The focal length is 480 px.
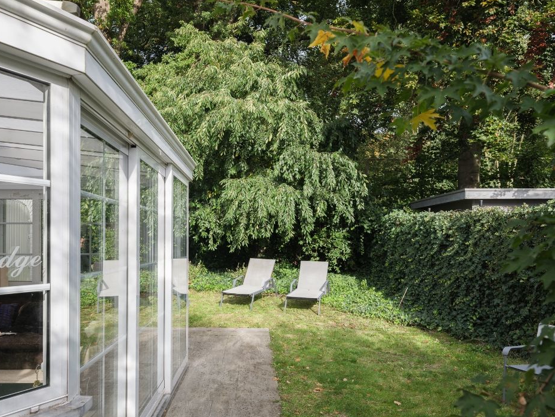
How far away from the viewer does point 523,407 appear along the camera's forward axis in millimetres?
1143

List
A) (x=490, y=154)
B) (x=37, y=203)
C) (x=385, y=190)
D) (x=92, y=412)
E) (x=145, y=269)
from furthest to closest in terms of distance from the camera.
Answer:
(x=385, y=190), (x=490, y=154), (x=145, y=269), (x=92, y=412), (x=37, y=203)

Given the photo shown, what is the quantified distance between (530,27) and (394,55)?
966 centimetres

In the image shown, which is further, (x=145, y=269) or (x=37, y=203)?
(x=145, y=269)

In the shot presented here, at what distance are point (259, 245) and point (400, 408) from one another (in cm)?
860

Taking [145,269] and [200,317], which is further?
[200,317]

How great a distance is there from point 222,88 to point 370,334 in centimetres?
660

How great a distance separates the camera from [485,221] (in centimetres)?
661

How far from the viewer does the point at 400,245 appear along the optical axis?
31.4 ft

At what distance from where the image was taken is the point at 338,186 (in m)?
11.1

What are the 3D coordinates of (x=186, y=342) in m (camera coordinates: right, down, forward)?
(-1.08, 1.58, 5.61)

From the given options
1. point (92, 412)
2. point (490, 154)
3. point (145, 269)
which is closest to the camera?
point (92, 412)

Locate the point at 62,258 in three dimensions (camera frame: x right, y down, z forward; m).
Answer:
(-0.87, 0.20, 1.92)

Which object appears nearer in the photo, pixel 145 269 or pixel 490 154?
pixel 145 269

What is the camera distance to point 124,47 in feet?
48.8

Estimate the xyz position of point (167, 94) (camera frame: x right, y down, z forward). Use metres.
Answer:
(-2.68, -2.78, 11.52)

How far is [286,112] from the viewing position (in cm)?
1075

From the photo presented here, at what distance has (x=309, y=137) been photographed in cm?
1090

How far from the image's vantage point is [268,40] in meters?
13.7

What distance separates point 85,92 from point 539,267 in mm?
1956

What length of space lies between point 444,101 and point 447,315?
6.84 meters

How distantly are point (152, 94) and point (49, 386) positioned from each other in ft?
39.6

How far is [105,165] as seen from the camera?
8.97 ft
